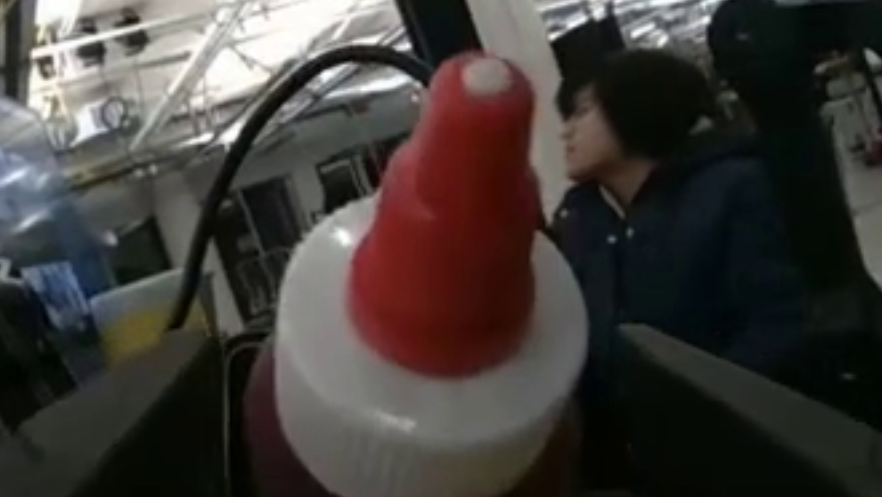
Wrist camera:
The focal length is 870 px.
> In the hand cam, gripper up or down to aim squarely at the red nozzle cap located at x=442, y=268?
(A) down
(B) up
B
> From the jaws, how far left or right is the red bottle located at x=412, y=423?
0.4 centimetres to the left.
